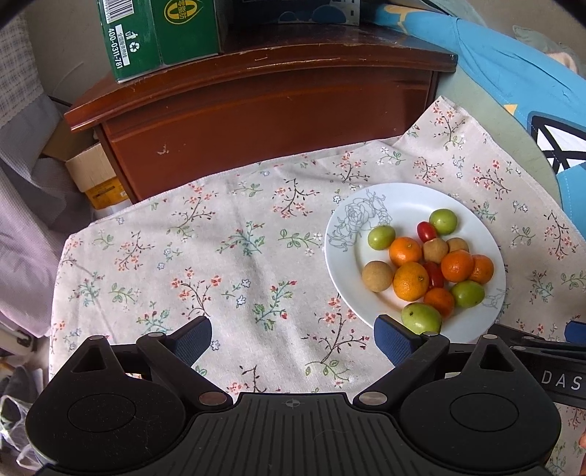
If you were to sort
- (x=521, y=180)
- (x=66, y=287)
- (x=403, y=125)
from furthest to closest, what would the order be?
(x=403, y=125) > (x=66, y=287) > (x=521, y=180)

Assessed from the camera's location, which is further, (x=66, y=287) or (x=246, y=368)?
(x=66, y=287)

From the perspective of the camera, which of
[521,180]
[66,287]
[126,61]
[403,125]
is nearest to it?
[126,61]

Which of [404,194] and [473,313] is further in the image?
[404,194]

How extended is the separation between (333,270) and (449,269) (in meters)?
0.111

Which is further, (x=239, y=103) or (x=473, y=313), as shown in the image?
(x=239, y=103)

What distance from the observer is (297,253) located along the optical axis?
0.279 metres

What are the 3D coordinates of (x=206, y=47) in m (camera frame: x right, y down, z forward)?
(-0.084, -0.197, 0.198)

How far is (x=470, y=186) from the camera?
31.4 centimetres

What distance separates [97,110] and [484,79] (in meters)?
0.453

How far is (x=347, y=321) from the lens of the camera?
0.236 metres

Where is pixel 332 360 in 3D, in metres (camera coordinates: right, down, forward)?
(0.032, 0.089, 0.214)

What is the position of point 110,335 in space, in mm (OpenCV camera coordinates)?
(-190, 85, 227)

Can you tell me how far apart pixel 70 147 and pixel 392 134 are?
1.930 feet

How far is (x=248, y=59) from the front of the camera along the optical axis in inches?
8.60

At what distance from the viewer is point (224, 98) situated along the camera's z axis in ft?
0.847

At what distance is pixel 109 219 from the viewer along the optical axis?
1.016ft

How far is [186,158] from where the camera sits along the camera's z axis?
0.306m

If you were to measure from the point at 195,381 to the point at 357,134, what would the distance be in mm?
371

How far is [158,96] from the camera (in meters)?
0.220

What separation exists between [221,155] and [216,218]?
8.4 centimetres

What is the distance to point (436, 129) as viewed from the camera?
0.316 metres

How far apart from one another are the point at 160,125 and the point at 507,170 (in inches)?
16.09
